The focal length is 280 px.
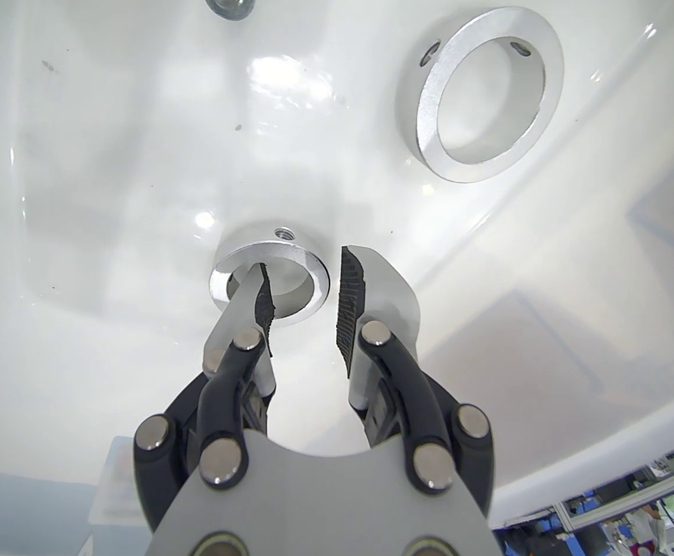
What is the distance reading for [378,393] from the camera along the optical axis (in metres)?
0.080

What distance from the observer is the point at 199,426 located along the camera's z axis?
0.210 feet

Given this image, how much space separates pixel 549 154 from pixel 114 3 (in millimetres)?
157

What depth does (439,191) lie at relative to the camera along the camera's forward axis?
0.118m

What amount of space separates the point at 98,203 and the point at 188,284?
4.6 cm

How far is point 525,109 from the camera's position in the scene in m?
0.092

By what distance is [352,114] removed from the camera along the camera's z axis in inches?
3.62

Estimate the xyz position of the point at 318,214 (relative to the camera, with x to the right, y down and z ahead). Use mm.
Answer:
(-9, -26, 115)

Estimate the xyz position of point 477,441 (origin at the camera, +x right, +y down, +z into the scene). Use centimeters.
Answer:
(3.3, 3.9, 6.7)

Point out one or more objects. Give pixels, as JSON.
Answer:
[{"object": "larger ring", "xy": [427, 110]}]

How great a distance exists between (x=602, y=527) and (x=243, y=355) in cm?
387.7

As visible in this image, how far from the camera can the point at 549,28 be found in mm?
73

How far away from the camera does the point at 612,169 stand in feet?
0.418

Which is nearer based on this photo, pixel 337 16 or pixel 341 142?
pixel 337 16

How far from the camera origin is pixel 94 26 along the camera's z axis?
0.212ft

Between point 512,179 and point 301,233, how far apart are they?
0.314 feet

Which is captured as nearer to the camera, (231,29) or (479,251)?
(231,29)

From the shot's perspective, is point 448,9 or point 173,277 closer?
point 448,9
